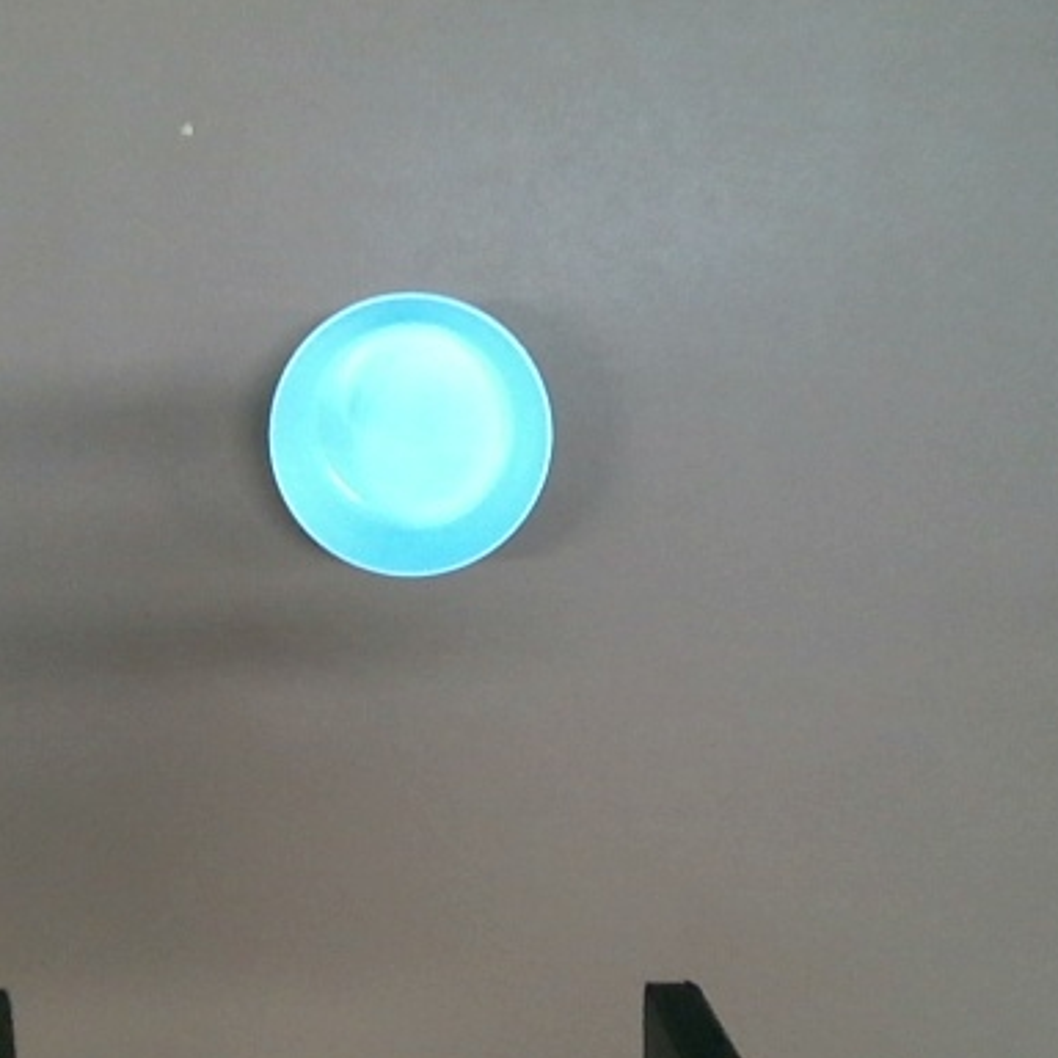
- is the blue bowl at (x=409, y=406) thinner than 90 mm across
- no
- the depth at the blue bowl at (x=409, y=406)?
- about 49.2 cm
